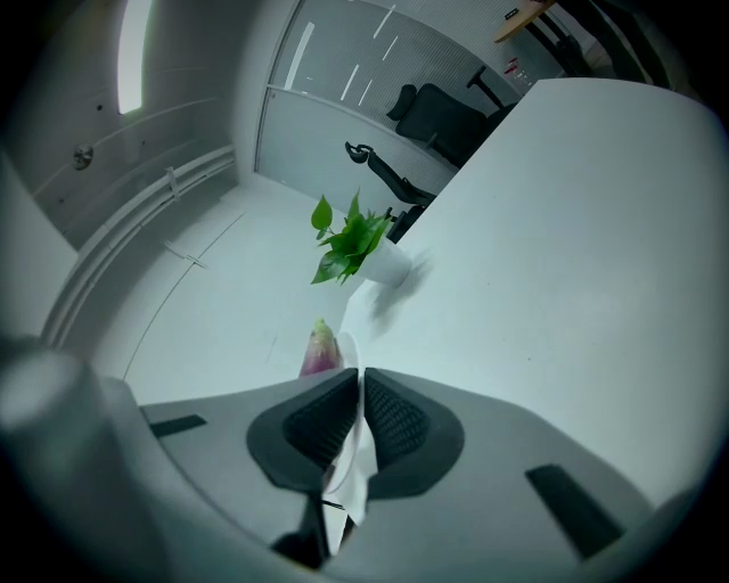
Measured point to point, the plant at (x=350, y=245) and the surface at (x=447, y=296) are 7.5 inches apart.
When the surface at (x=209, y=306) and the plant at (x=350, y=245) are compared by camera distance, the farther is the surface at (x=209, y=306).
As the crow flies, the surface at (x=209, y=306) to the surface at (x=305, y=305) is 35.1 inches.
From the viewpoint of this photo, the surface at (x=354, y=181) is 70.4 inches away.
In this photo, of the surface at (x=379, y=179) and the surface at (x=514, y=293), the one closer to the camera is the surface at (x=514, y=293).
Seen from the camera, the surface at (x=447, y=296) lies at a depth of 8.5 inches.
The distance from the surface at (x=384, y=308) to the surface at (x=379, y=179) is 71.4 inches.
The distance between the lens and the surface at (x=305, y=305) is 61.2 inches.
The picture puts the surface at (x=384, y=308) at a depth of 15.4 inches.
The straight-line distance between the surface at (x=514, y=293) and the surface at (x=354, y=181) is 81.7 inches.
